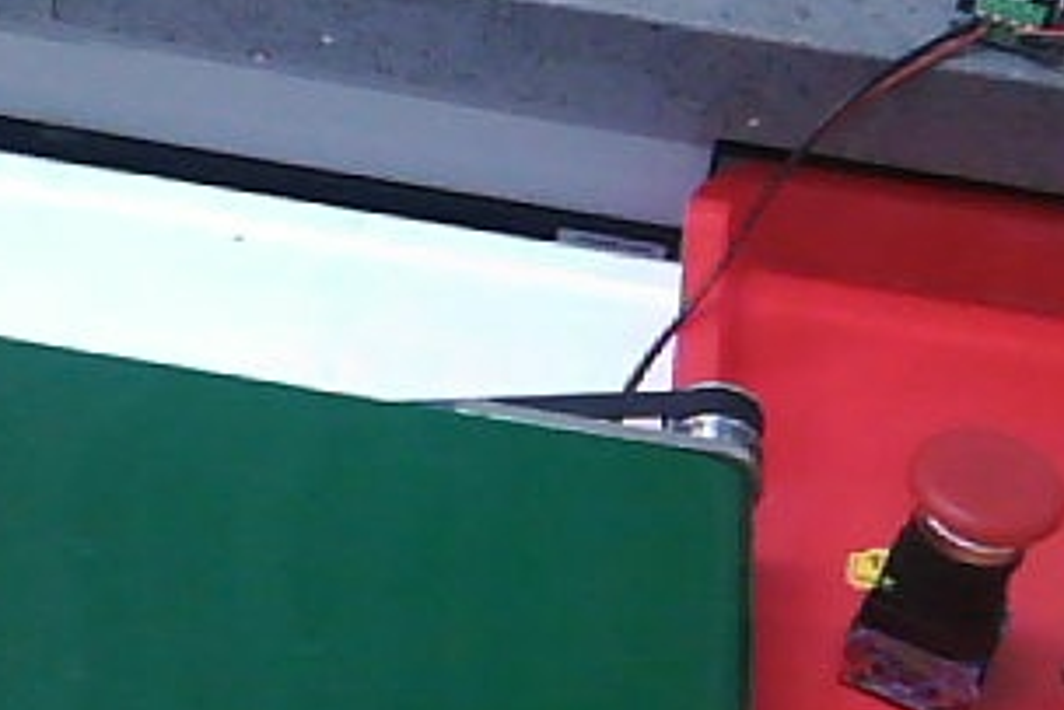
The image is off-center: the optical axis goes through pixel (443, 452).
- How is the red button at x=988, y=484 positioned relative to the camera? Give its x, y, z in centimeters, where the axes are x right, y down, z forward.
= (13.2, 0.7, 41.8)
